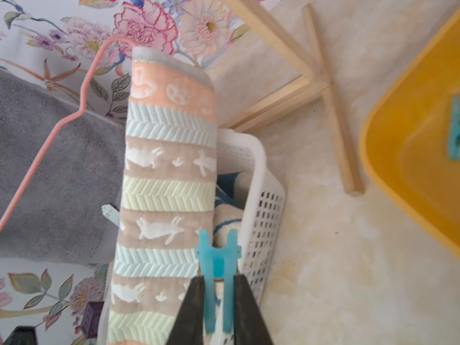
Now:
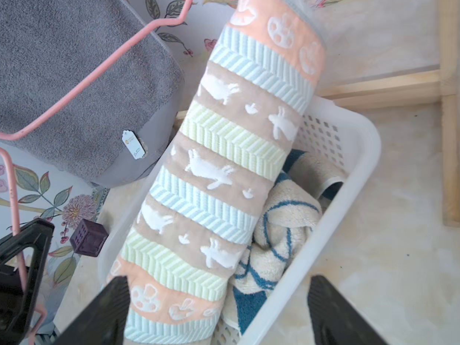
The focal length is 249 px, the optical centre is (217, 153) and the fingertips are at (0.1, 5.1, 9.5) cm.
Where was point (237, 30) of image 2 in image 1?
[143, 103]
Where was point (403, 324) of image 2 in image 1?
[347, 296]
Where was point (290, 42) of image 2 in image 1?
[188, 98]
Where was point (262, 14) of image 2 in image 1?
[160, 84]
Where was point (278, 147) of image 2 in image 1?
[208, 181]
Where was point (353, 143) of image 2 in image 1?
[252, 160]
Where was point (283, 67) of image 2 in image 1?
[190, 119]
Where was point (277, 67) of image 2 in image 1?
[185, 121]
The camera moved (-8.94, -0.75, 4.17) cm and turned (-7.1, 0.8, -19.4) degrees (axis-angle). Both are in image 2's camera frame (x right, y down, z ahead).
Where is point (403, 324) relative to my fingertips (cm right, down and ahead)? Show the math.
In image 1: (347, 296)
Lens distortion: small
Without the rotation = (347, 296) rotated by (7.1, -0.8, 19.4) degrees = (288, 288)
Shift in x = 288 - 403 = -115 px
Pixels from centre = 288 - 217 = 71 px
Depth = (focal length * move right - pixels from centre * move ahead) / shift = (249 * (-8.94) - 71 * 4.17) / (-115) = (-2226.06 - 296.07) / (-115) = -2522.13 / (-115) = 21.9 cm
Right of the camera ~ 16.4 cm
Down from the camera ~ 14.0 cm
Offset = (right, down, depth) - fingertips = (16.4, 14.0, 21.9) - (0.1, 5.1, 9.5) = (16.3, 8.9, 12.4) cm
Between the fingers? no
